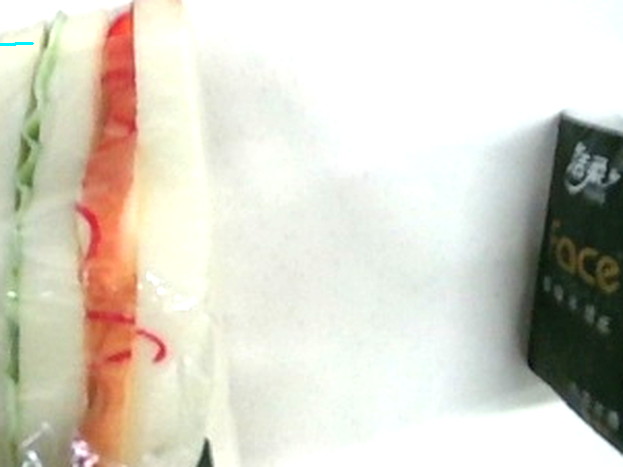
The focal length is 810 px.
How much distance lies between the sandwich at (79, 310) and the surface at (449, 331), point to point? 13.0 cm
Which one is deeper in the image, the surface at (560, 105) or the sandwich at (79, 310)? the surface at (560, 105)
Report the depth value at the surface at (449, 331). 23.7 cm
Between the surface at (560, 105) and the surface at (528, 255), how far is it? 4.2 cm
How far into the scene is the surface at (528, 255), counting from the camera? 23.6 cm
